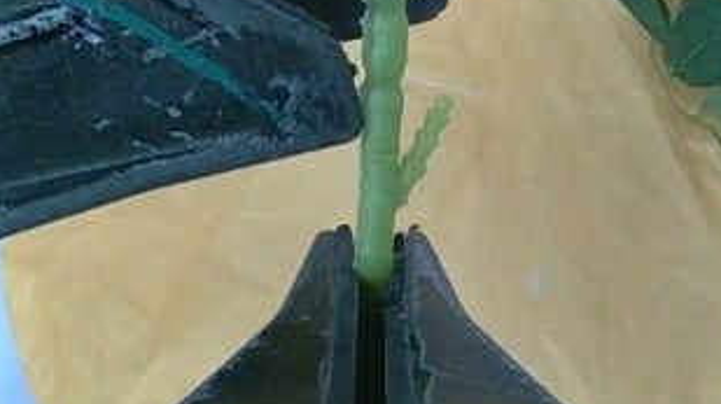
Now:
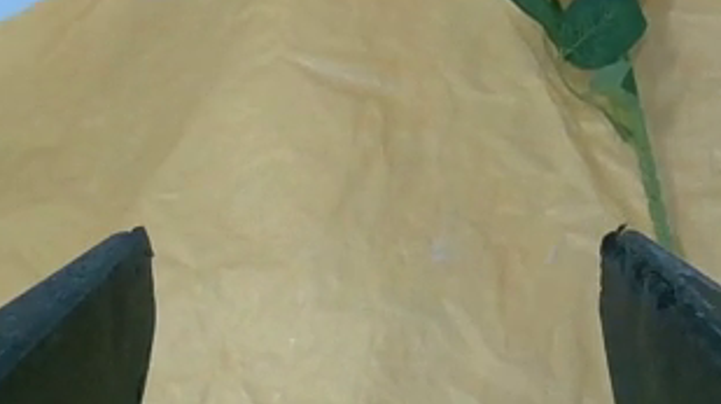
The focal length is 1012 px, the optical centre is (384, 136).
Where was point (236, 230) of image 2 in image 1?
hidden
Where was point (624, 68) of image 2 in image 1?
out of view
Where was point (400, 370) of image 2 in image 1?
out of view
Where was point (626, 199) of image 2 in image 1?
out of view
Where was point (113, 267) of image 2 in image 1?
on the gripper
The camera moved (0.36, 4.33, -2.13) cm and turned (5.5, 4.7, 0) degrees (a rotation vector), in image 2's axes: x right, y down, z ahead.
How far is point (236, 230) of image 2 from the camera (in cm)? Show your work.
Match in image 1: hidden, so can't triangulate
Depth ≈ 39.1 cm
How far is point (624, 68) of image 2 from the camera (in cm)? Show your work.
Match in image 1: out of view, so can't triangulate
Depth ≈ 37.0 cm
